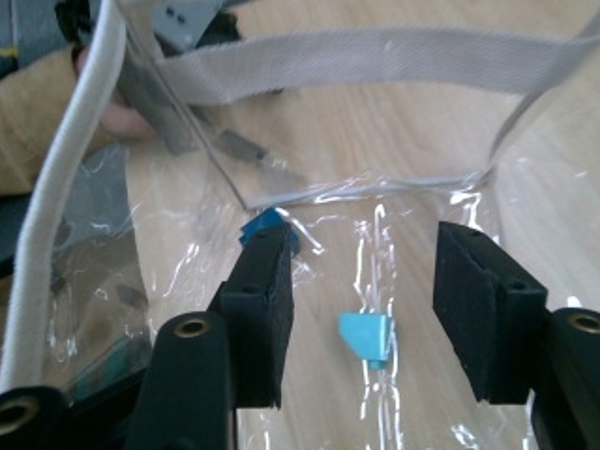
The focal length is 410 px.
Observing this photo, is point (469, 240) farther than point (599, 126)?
No

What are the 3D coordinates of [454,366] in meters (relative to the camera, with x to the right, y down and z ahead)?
(0.106, 0.097, 0.271)

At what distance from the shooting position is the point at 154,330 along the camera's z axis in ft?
1.030

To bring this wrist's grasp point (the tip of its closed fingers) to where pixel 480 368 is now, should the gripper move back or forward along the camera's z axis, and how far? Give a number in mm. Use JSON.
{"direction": "back", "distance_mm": 36}

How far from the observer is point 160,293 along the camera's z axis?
323mm

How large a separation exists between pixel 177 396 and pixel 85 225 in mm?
341

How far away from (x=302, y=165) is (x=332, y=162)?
0.083 feet

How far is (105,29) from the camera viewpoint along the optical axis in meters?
0.125

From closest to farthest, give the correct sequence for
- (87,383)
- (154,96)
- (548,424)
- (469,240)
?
1. (548,424)
2. (469,240)
3. (154,96)
4. (87,383)

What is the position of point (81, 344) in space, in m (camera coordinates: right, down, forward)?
(-0.162, 0.089, 0.315)

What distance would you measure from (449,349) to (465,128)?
7.03 inches

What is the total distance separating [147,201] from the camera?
1.157 ft

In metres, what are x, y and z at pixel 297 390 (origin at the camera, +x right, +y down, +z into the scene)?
(-0.001, 0.115, 0.283)

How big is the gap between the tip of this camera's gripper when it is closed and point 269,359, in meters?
0.047

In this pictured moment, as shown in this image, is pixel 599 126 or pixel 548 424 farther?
pixel 599 126

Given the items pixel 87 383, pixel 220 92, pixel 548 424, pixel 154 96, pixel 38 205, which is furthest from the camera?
pixel 87 383

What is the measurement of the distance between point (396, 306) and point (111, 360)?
213 millimetres

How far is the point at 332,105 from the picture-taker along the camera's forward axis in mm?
358

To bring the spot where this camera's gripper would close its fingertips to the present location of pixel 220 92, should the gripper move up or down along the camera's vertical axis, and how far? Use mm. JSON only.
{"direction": "up", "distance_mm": 64}

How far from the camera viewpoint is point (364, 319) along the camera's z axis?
0.851 ft

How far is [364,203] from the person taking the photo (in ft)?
1.054

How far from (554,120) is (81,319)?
40.7 centimetres

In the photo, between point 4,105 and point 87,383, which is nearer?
point 87,383

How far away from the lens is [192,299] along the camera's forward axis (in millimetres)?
318

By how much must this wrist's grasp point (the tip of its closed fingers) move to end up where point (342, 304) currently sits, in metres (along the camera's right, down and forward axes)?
(0.014, 0.052, 0.186)

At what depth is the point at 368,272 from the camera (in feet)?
0.992
